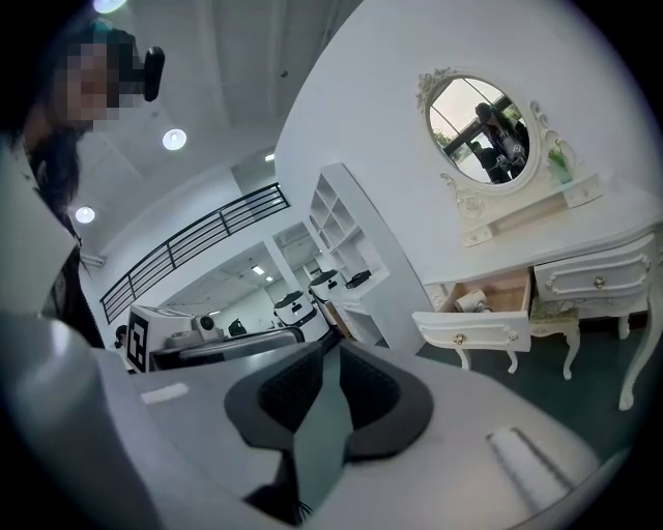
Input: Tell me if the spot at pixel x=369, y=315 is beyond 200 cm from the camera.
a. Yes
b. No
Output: b
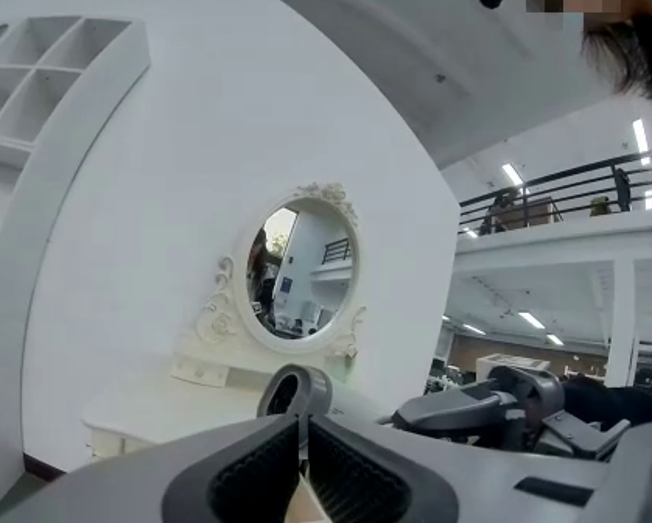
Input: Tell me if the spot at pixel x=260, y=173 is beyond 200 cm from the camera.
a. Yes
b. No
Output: b
